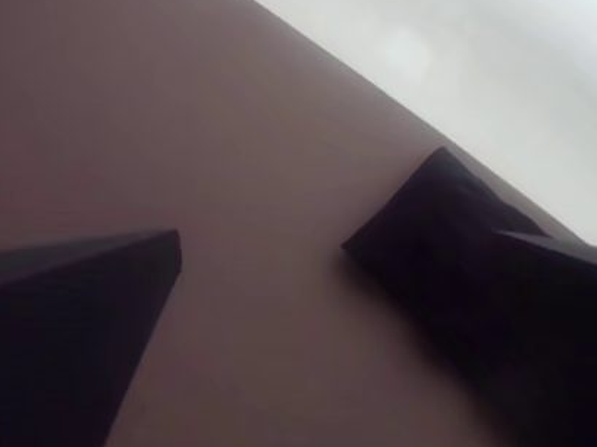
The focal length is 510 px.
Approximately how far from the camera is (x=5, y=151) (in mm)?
495

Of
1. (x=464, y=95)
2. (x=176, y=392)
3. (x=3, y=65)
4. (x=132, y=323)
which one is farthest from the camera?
(x=464, y=95)

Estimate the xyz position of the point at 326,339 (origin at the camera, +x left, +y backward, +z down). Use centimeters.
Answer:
(-2.6, -49.4, 11.6)

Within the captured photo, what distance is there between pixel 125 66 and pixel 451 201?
0.403 m

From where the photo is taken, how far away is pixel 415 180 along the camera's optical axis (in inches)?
21.02

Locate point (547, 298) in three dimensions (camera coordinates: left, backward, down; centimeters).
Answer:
(-4.4, -8.3, 1.5)

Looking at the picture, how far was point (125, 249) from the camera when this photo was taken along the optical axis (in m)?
0.086

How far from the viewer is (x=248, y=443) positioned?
44.8 cm

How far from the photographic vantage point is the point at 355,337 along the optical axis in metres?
0.498

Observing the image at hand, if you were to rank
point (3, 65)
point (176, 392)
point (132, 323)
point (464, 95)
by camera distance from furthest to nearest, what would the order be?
point (464, 95) > point (3, 65) > point (176, 392) > point (132, 323)

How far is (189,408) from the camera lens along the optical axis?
451 mm

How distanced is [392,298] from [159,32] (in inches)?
16.43

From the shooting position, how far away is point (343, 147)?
0.566 m

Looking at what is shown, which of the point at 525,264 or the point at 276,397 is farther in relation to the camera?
the point at 276,397

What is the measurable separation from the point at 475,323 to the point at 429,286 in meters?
0.062

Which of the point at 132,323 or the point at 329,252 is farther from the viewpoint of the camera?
the point at 329,252

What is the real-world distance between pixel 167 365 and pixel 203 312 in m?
0.064

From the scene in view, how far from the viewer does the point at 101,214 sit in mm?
495

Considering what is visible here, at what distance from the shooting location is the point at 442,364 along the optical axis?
501 millimetres

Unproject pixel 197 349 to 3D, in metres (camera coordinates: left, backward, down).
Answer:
(0.097, -0.470, 0.124)

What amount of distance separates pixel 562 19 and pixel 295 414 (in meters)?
0.519

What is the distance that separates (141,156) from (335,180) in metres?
0.213

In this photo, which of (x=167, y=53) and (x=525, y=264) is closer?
(x=525, y=264)
